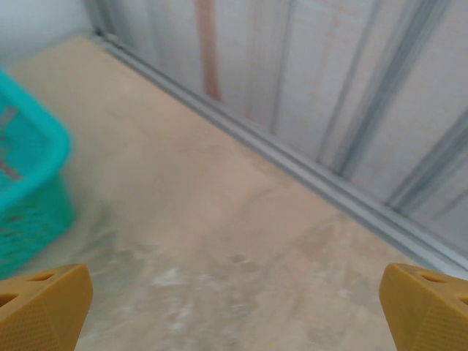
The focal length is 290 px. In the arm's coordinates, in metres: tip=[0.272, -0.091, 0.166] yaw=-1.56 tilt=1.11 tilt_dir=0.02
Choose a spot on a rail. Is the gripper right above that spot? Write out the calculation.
Rail: at (307, 168)
Where the gripper would land: (239, 339)
Offset right in the picture ≈ 0.082 m
Offset up in the picture ≈ 0.182 m
Picture right, in the arm's axes = (cos(yaw), sin(yaw)) = (cos(-1.56), sin(-1.56)) = (0.011, -1.000)
Picture up, in the arm's axes = (-sin(yaw), cos(yaw)) = (1.000, 0.011)
Move = offset right · picture right + offset up · picture up = 0.082 · (0.011, -1.000) + 0.182 · (1.000, 0.011) = (0.183, -0.080) m
New position = tip + move = (0.272, -0.091) + (0.183, -0.080) = (0.455, -0.171) m
Length of the move = √(0.183² + (-0.080)²) = 0.200 m
Lined up (within 0.02 m)? 0.200 ≥ 0.02, so no
